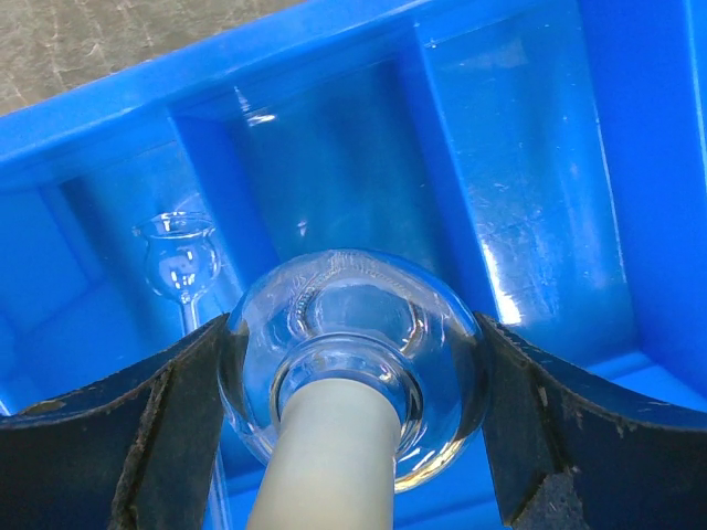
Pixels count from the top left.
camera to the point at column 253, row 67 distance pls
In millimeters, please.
118 mm
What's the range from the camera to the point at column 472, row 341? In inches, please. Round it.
5 in
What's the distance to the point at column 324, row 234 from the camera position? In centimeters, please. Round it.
21 cm
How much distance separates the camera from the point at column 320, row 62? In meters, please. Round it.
0.14 m
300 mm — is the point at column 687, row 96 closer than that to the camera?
Yes
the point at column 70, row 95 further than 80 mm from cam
Yes
